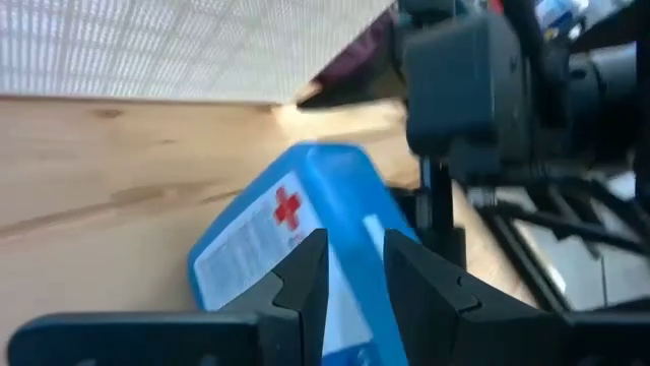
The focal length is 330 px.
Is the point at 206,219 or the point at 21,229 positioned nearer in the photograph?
the point at 21,229

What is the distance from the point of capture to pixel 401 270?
0.284 ft

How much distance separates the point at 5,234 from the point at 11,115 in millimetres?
77

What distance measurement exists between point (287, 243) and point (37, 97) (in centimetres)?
20.2

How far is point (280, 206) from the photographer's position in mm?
136

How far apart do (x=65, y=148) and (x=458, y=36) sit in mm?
236

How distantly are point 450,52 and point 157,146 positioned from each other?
225 millimetres

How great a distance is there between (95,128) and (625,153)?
0.971 ft

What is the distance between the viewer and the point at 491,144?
0.112 metres

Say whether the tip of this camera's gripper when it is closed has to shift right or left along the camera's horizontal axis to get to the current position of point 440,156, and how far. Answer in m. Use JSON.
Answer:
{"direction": "right", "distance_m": 0.032}

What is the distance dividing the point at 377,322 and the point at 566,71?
0.126 metres

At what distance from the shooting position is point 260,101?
0.338 m

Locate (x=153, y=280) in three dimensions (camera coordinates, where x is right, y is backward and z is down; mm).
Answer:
(-111, -208, 60)

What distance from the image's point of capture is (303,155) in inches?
5.02

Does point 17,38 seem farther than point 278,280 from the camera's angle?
Yes

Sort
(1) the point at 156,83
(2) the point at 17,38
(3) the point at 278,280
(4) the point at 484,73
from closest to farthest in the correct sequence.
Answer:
(3) the point at 278,280
(4) the point at 484,73
(2) the point at 17,38
(1) the point at 156,83

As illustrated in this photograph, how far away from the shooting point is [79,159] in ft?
0.694

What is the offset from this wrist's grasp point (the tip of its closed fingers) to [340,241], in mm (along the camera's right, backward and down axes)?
(-6, -8, 1)

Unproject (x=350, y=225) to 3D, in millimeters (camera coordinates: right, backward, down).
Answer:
(8, -119, 14)

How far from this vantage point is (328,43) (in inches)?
11.33

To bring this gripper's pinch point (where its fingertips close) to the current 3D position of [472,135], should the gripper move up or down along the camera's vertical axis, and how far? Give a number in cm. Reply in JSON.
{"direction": "up", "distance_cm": 3.6}

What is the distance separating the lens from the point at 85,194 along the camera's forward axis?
20.4 cm

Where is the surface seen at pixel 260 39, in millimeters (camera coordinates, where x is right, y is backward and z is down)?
(-50, -245, -110)

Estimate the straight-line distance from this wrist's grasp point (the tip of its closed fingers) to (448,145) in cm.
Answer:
4.8

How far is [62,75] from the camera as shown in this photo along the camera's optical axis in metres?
0.198

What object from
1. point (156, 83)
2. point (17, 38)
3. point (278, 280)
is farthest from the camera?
point (156, 83)

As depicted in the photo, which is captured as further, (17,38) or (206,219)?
(206,219)
